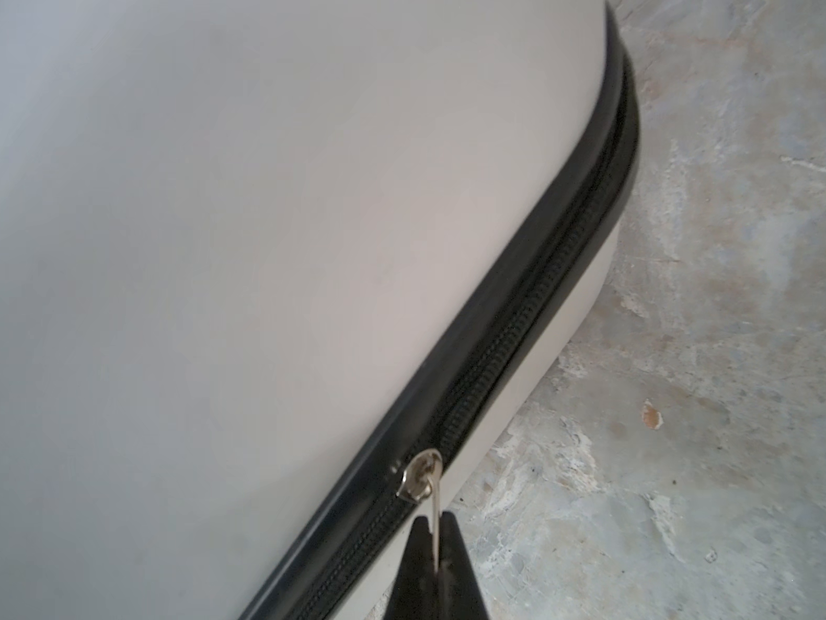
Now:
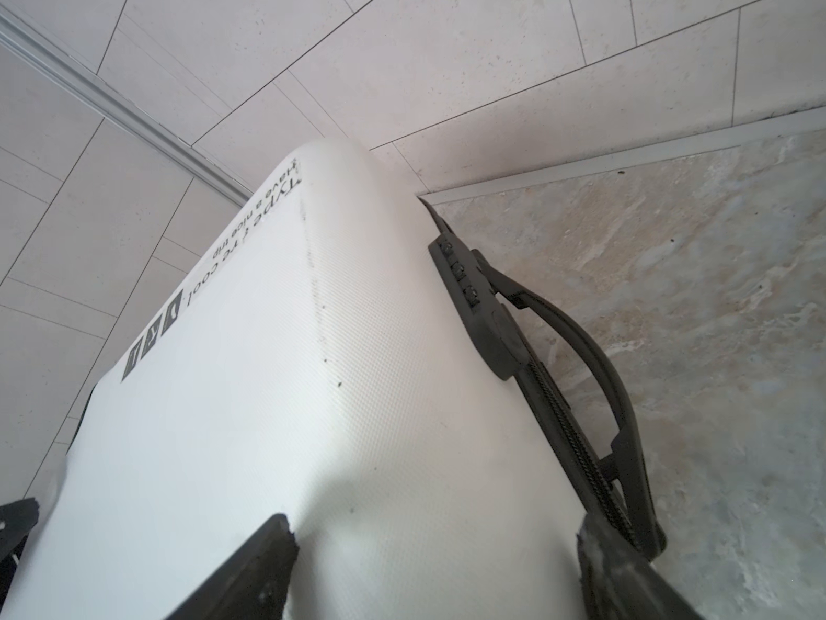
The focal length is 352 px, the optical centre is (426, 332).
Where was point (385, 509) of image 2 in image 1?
moved
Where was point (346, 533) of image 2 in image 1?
moved
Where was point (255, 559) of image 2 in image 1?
on the gripper
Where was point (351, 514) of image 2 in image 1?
moved
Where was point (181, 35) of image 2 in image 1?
out of view
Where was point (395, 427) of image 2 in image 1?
moved
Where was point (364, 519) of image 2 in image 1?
moved
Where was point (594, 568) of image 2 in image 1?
on the gripper
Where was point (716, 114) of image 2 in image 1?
out of view
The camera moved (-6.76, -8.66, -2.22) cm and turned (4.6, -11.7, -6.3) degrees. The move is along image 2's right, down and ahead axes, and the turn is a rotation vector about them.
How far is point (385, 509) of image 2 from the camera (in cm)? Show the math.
In image 1: it moved, so can't triangulate
Depth ≈ 8.3 cm
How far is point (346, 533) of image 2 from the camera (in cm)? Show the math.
In image 1: it moved, so can't triangulate
Depth ≈ 8.3 cm
